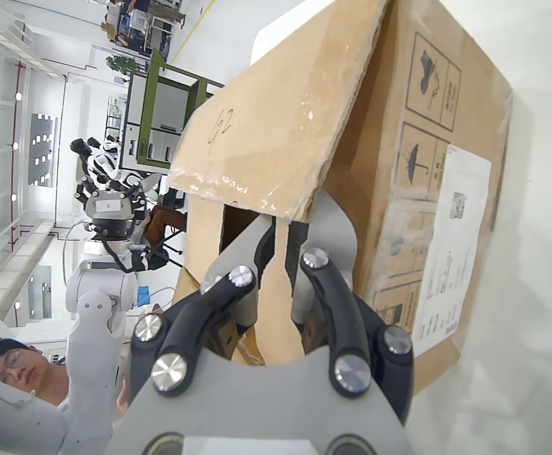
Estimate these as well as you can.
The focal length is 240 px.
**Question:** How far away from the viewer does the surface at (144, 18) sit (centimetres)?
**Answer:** ~404.2 cm.

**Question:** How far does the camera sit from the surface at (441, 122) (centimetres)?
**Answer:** ~12.1 cm.

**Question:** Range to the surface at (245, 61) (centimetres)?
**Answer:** ~199.4 cm.

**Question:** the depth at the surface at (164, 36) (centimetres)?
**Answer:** ~447.0 cm.

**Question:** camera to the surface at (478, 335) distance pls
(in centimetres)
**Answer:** ~19.9 cm.

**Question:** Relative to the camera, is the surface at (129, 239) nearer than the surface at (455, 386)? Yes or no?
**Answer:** No.

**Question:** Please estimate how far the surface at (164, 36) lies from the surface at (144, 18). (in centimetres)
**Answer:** ~48.2 cm.

